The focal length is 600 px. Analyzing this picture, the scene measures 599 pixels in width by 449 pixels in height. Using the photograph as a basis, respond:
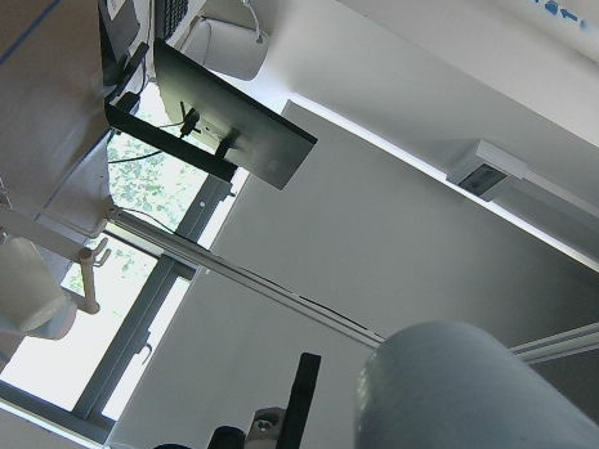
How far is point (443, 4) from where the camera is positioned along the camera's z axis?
2.349m

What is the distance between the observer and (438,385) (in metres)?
0.201

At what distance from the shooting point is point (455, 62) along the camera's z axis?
2.306 metres

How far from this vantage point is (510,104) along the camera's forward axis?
92.54 inches

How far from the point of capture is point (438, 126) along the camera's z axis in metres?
2.659

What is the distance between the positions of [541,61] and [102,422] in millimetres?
2336

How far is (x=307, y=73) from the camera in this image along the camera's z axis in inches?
107.76

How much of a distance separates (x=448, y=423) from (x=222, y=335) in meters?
2.396

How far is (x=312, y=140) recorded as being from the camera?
1.016 m

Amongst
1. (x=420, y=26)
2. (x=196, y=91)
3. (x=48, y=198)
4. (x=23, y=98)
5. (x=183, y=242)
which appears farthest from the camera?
(x=420, y=26)

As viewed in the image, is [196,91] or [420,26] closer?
[196,91]

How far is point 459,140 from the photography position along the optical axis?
2687 mm

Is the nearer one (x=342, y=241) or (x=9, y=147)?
(x=9, y=147)

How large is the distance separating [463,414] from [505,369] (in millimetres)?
33

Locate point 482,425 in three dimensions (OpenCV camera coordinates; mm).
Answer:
(54, 59, 174)

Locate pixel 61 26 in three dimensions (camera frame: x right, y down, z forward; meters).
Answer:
(-0.287, -0.239, 0.728)

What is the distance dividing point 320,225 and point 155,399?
1021mm

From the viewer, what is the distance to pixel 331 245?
274.4 cm

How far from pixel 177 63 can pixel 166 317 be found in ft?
6.193

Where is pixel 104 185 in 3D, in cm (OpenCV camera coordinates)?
(-41.1, -8.2, 128.1)

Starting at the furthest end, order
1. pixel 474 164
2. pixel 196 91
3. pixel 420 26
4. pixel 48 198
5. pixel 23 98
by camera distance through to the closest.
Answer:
pixel 474 164 → pixel 420 26 → pixel 196 91 → pixel 48 198 → pixel 23 98

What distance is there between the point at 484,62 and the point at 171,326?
5.409 feet

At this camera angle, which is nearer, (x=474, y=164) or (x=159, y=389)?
(x=159, y=389)
